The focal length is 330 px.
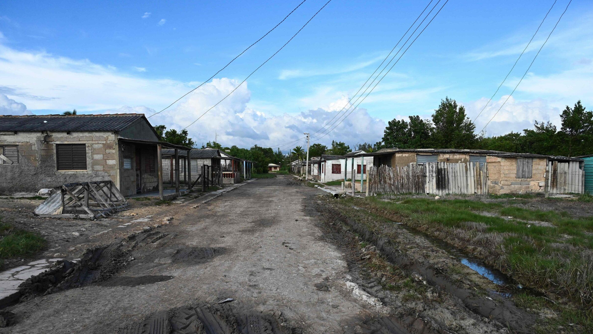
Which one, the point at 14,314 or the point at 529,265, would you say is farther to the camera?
the point at 529,265

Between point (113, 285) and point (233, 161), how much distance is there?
29331mm

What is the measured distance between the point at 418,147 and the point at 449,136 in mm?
4256

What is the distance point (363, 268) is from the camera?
5.53 metres

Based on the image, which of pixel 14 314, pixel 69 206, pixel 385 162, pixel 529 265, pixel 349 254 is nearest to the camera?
pixel 14 314

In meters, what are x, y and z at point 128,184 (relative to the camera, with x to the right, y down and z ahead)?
(-7.97, 0.85, 15.46)

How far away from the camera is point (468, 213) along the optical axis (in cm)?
985

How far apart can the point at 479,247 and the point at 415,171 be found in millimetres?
11000

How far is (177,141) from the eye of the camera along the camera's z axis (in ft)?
119

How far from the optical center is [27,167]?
48.0ft

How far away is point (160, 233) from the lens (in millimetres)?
7996

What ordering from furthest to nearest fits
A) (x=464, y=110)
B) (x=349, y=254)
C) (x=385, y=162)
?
(x=464, y=110) > (x=385, y=162) > (x=349, y=254)

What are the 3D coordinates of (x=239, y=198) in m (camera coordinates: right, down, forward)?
(-2.97, 1.68, 17.22)

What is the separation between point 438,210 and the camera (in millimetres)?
10768

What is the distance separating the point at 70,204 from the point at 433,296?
10.6 meters

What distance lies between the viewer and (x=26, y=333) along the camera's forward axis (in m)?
3.17

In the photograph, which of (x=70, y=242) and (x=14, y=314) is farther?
(x=70, y=242)

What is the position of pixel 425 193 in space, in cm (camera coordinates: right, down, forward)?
(670, 136, 1731)

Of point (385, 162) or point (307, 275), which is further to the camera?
point (385, 162)

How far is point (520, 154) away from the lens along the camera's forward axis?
17617mm

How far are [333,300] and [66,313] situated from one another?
3.08 metres

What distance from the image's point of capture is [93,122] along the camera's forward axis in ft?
51.2

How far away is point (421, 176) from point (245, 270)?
46.6 ft
